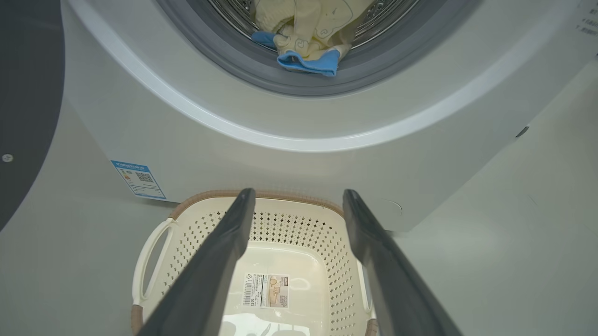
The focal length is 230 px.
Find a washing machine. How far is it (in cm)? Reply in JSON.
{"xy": [206, 122], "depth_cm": 29.8}
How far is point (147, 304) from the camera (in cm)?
27.0
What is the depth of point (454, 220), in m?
0.554
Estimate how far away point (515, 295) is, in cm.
44.7
